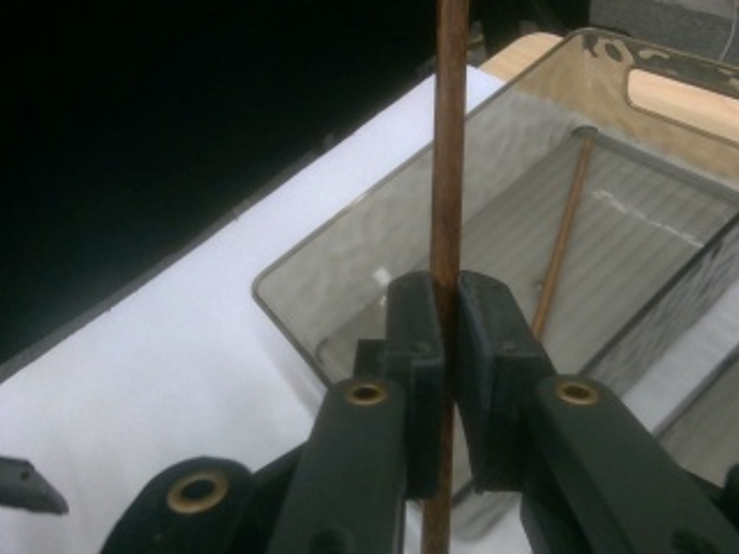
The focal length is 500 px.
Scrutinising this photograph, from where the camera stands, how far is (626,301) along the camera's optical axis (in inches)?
10.63

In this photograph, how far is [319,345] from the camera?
0.32m

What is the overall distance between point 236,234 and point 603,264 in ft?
0.91

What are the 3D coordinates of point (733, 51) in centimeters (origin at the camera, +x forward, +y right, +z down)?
(124.3, 94.7, -58.7)

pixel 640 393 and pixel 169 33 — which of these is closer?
pixel 640 393

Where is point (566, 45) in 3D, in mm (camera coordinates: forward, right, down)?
(304, 123, -145)

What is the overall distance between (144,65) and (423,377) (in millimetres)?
664

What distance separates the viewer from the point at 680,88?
0.28m

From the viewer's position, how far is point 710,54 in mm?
1272

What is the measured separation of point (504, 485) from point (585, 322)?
0.720 ft

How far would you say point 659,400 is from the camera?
23.4 centimetres

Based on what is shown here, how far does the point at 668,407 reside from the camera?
0.23 meters

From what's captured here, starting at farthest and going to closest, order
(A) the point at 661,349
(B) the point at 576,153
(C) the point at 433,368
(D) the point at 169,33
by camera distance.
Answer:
(D) the point at 169,33, (B) the point at 576,153, (A) the point at 661,349, (C) the point at 433,368

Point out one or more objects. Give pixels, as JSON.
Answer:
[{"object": "brown chopstick", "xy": [446, 139]}]

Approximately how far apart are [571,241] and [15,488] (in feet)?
0.97

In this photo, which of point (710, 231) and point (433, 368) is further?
point (710, 231)

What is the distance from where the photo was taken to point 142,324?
389 millimetres

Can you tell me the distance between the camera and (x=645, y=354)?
0.729 feet
